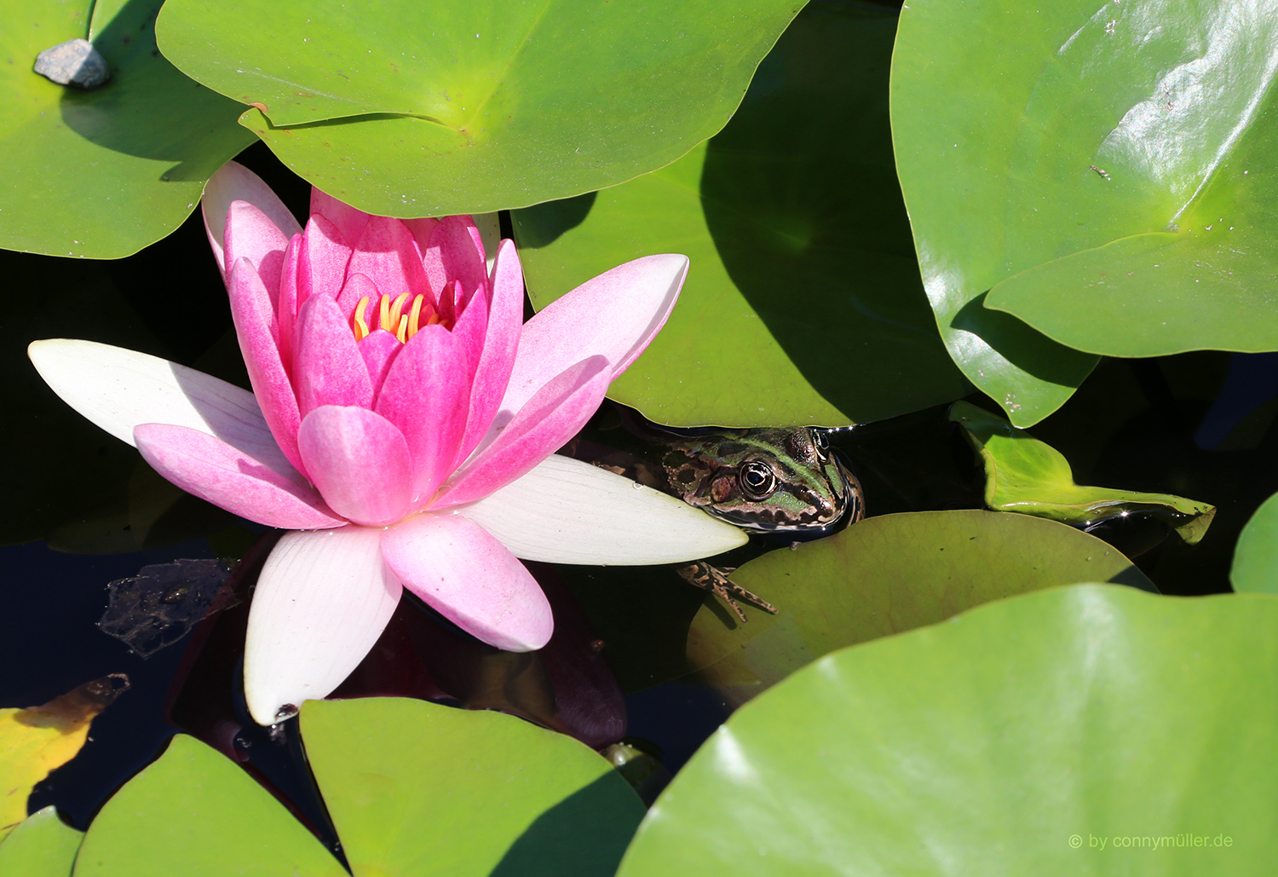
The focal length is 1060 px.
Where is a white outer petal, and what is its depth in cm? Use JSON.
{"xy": [597, 518], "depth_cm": 16.7}
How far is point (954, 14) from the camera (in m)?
0.163
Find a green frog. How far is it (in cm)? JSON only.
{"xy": [744, 487], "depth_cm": 21.0}
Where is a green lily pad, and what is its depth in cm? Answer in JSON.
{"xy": [887, 587], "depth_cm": 17.2}
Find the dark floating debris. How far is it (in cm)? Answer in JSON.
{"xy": [165, 602], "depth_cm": 17.4}
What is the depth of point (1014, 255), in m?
0.162
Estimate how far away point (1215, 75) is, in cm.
16.4
